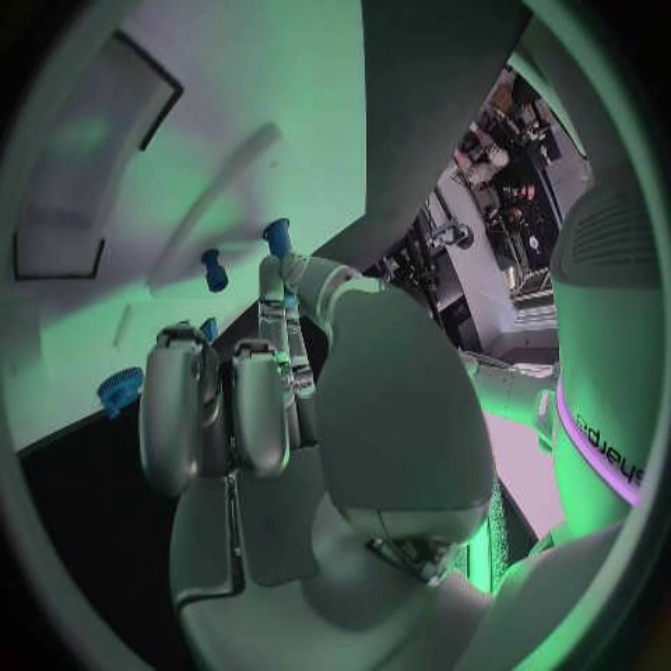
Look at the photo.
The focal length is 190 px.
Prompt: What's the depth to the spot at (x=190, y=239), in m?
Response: 0.084 m

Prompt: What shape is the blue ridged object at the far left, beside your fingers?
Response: Round, like a ridged disc

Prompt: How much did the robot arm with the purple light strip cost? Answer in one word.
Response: Unknown

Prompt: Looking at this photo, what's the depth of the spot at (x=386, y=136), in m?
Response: 0.109 m

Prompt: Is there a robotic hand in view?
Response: Yes, a grey robotic hand fills much of the view.

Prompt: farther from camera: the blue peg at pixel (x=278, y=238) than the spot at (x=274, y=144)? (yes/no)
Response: yes

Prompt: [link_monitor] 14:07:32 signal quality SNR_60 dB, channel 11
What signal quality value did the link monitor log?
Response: The link monitor logged a signal quality of SNR_60 dB.

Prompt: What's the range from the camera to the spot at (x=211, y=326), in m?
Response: 0.179 m

